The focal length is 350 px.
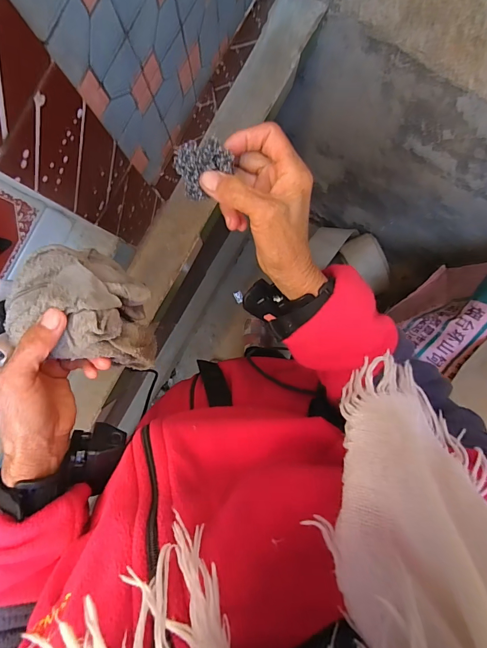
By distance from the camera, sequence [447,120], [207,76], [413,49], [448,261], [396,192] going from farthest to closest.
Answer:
[448,261], [396,192], [447,120], [413,49], [207,76]

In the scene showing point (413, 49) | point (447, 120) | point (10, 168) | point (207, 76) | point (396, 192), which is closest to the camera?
point (10, 168)

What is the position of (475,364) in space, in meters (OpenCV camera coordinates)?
(0.442, 0.077, 0.673)

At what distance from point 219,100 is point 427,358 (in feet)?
2.074

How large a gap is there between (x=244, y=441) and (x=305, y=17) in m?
0.573

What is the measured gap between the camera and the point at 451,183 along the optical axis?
71.4cm

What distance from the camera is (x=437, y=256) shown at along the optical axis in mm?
1016

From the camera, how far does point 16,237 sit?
361 millimetres

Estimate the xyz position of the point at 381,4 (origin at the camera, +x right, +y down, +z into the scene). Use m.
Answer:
(0.177, -0.412, 0.456)

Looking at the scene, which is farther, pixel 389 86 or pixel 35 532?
pixel 389 86

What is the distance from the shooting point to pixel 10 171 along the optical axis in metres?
0.227

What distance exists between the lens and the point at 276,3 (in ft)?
1.614

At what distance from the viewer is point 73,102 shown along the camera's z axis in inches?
9.58

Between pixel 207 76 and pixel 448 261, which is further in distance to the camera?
pixel 448 261

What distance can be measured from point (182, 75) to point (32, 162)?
0.217 metres

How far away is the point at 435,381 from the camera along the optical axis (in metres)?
0.333

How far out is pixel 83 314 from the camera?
0.260m

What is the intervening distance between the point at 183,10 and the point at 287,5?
10.81 inches

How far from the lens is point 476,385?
2.121 ft

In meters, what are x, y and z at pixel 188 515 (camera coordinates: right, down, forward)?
(-0.033, 0.115, 0.212)

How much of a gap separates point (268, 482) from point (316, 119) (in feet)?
2.640

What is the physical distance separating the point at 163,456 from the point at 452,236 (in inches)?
36.57

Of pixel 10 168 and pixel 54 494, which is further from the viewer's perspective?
pixel 54 494
